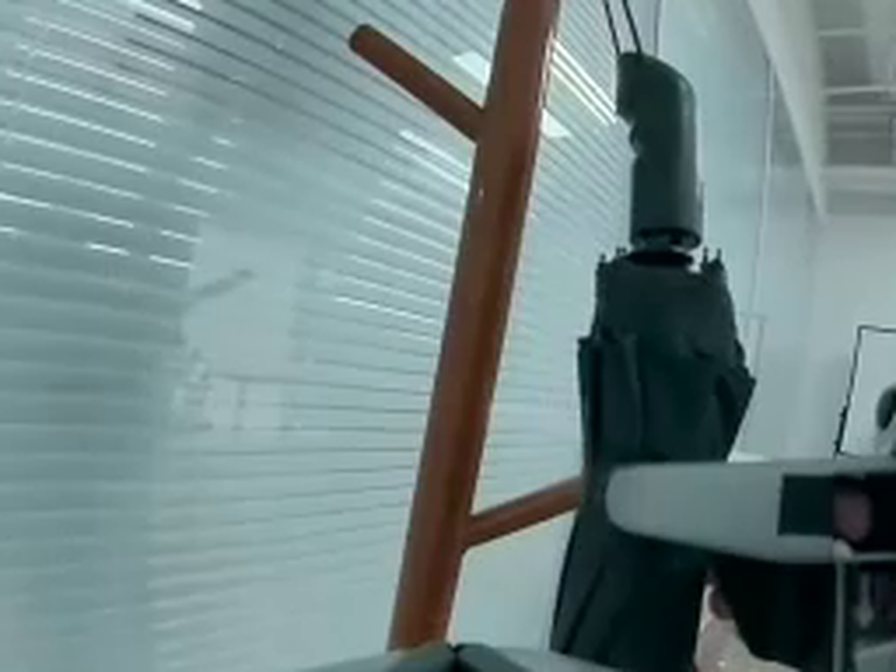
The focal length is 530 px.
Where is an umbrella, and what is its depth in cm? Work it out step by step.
Pixel: (663, 358)
Edges: (578, 357), (752, 382)
Size in the image = √((752 − 578)² + (382 − 357)²) = 176 px
Real size ≈ 6.8 cm
Distance = focal length × real size ÷ size in the image = 530 × 6.8 ÷ 176 = 20.5 cm
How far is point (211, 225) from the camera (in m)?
0.402
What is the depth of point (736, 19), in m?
1.255
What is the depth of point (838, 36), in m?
2.292
